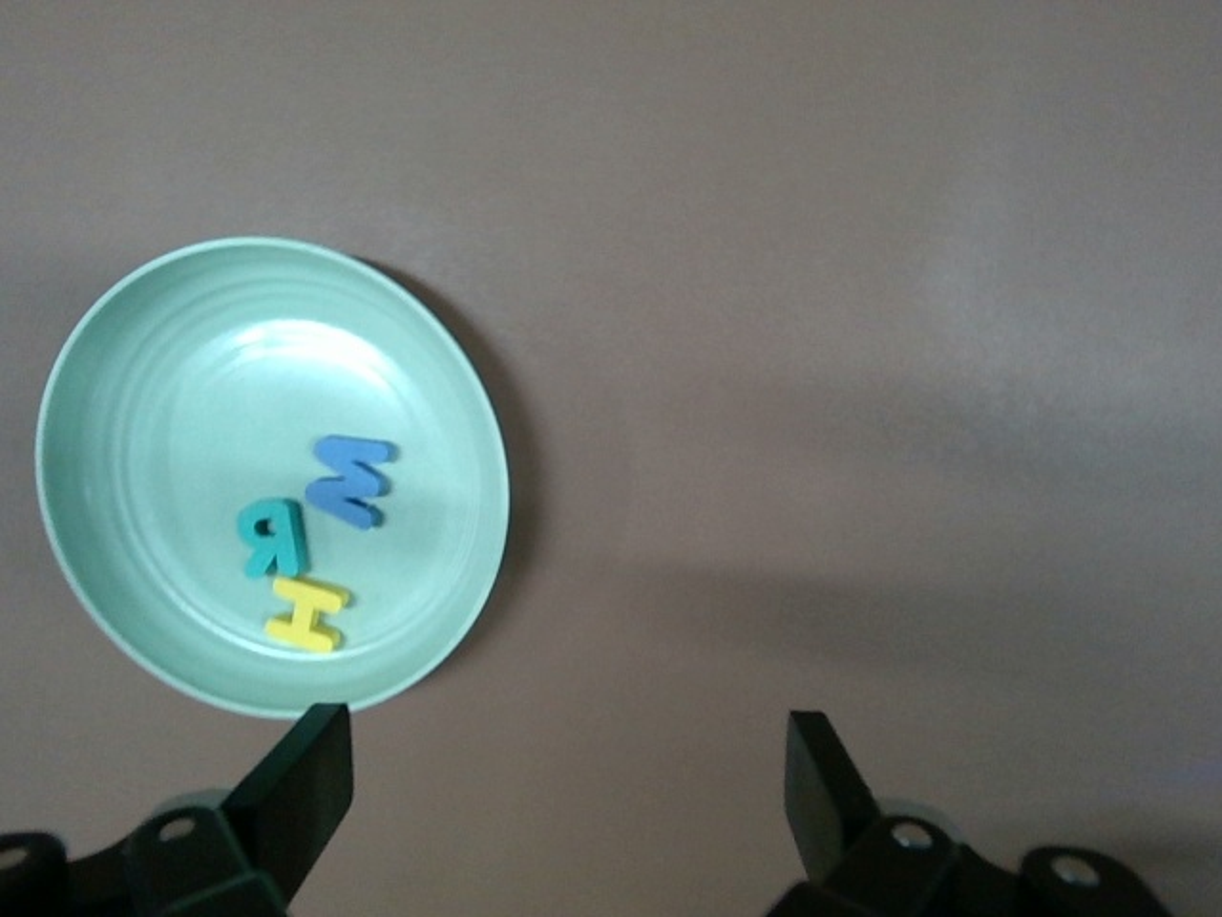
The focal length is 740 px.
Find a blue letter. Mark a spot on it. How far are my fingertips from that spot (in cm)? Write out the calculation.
Where the fingertips would meet: pixel (570, 746), depth ≈ 16.4 cm
Blue letter: pixel (354, 478), depth ≈ 31.6 cm
Ahead = object depth − fingertip depth = 31.6 − 16.4 = 15.2 cm
Right of the fingertips ≈ -10.2 cm
Down from the fingertips ≈ -5.7 cm
Distance = √(ahead² + right² + down²) = √(15.2² + (-10.2)² + (-5.7)²) = 19.2 cm
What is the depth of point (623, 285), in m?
0.304
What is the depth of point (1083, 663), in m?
0.320
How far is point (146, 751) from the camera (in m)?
0.353
